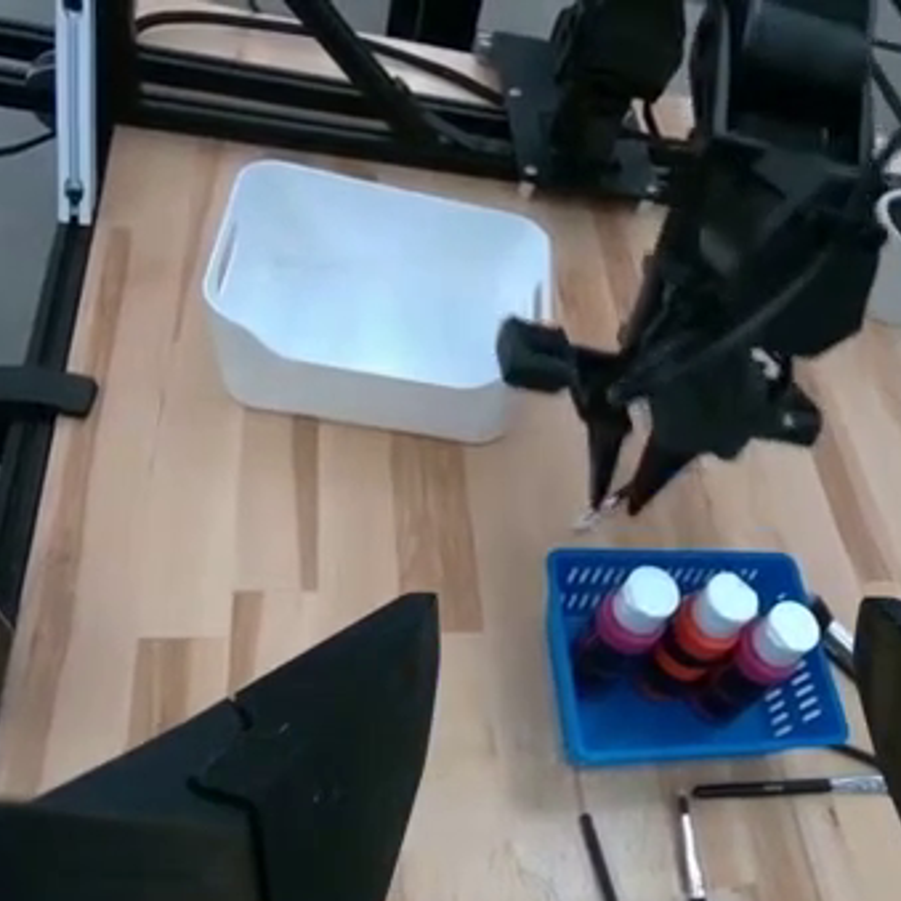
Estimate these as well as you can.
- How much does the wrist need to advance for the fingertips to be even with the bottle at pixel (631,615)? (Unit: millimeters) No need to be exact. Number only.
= 269
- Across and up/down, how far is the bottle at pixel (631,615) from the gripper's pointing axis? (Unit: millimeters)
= 18 to the right; 148 down
